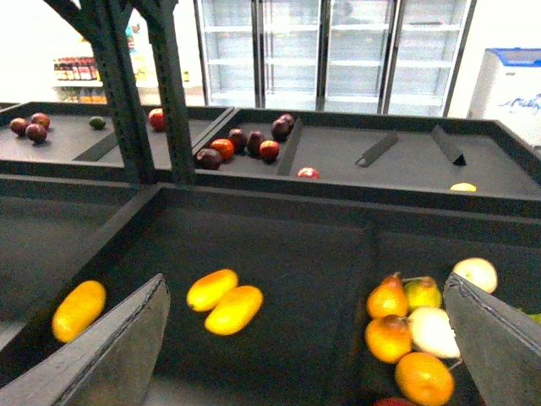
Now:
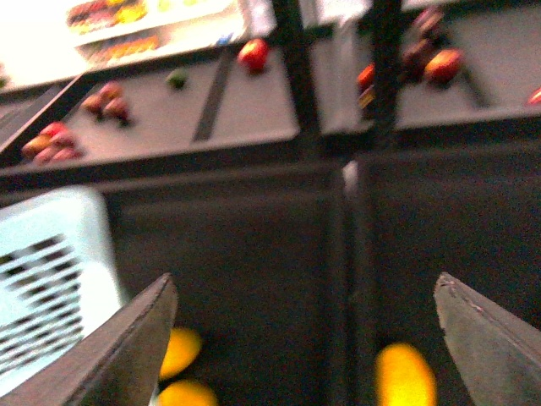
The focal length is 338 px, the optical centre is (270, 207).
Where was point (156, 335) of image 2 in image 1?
on the gripper
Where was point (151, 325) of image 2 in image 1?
on the gripper
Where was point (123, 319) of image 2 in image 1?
on the gripper
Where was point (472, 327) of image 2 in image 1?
on the gripper
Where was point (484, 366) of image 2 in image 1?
on the gripper
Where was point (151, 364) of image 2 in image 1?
on the gripper
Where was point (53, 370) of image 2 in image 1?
on the gripper
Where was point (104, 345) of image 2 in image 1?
on the gripper
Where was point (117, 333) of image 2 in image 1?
on the gripper
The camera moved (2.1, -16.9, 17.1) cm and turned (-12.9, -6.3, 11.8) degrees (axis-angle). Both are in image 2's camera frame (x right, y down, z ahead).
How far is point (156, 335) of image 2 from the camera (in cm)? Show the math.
In image 1: it moves with the camera, so can't triangulate
Depth ≈ 8.5 cm
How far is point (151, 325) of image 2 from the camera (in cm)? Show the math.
In image 1: it moves with the camera, so can't triangulate
Depth ≈ 8.1 cm
